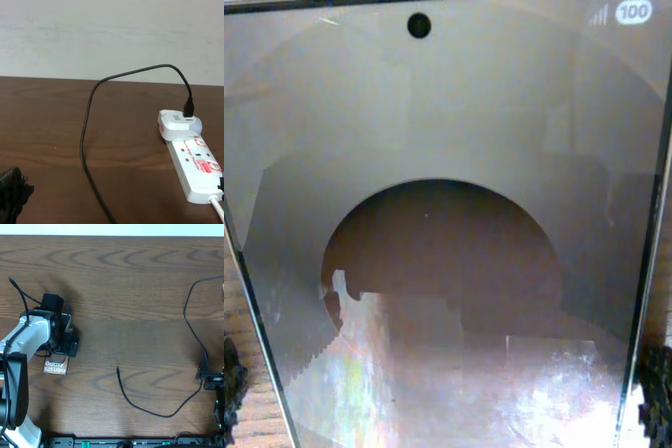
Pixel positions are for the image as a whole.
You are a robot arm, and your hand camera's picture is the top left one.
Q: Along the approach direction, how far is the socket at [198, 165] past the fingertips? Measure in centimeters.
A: Approx. 16.4 centimeters.
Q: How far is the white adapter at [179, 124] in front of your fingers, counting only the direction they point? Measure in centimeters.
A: Approx. 22.9 centimeters.
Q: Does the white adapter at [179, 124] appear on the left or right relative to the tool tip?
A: Right.
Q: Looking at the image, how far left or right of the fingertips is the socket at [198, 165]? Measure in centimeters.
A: Right 11.2 centimeters.
